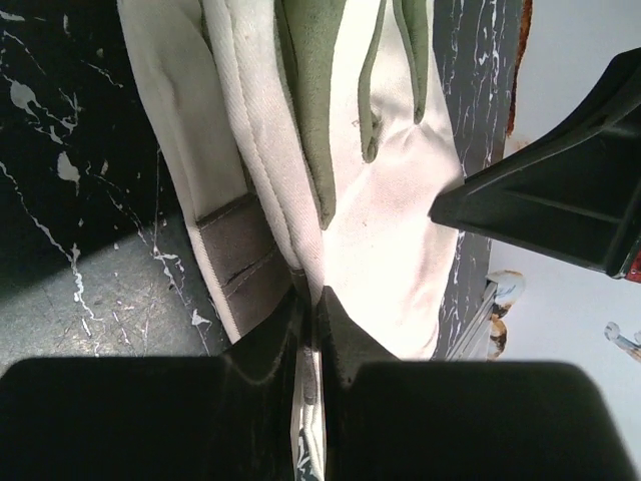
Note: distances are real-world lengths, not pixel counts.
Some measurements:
Query: how far away is point (549,110) from point (155,41)
Result: 0.503 m
Query: Range to point (155,41)?
Result: 0.123 m
Query: Tell me the distance from the viewpoint to point (549,110).
Result: 0.478 m
Query: Which is nearer in depth, point (220,183) or point (490,103)?
Result: point (220,183)
Query: What distance is point (265,192) from the camera at?
Result: 0.111 m
Query: am i right that point (420,88) is further from camera than point (548,218)
Result: no
Query: how far between point (548,218) and point (490,103)
Result: 0.242 m
